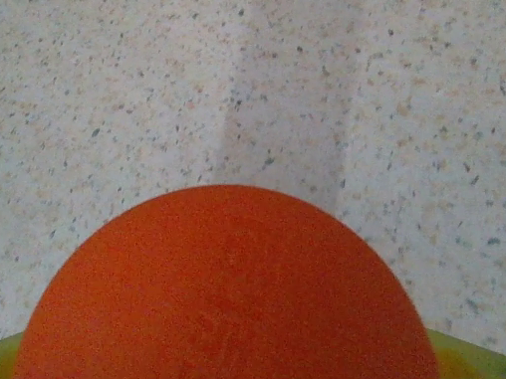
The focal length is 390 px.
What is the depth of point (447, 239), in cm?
14.8
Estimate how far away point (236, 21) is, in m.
0.219
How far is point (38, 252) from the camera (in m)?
0.187
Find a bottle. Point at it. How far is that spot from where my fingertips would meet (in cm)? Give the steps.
Where the fingertips would meet: at (227, 329), depth ~ 9.3 cm
Bottle: at (226, 311), depth ~ 5.3 cm
Forward = object depth - fingertip depth = 5.3 - 9.3 = -4.0 cm
Right of the fingertips ~ -0.1 cm
Down from the fingertips ~ -1.7 cm
Distance = sqrt(forward**2 + right**2 + down**2) = sqrt((-4.0)**2 + (-0.1)**2 + (-1.7)**2) = 4.3 cm
